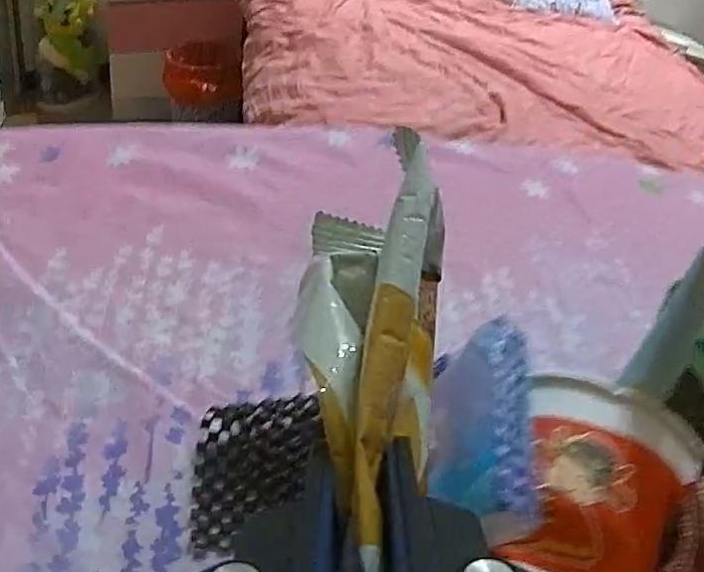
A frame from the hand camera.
The spot at pixel (156, 239) or the red-and-white paper cup seen at (595, 501): which one is farther away from the camera?
The spot at pixel (156, 239).
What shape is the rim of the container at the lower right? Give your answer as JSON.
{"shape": "round"}
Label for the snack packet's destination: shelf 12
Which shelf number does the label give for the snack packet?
Shelf 12
How far off is the yellow-and-white snack wrapper seen at (381, 352) from whoever took this picture?
12 centimeters.
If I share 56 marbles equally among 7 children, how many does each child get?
Each child gets 8 marbles.
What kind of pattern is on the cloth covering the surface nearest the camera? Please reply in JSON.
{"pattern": "floral"}
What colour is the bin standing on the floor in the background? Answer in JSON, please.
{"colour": "red"}
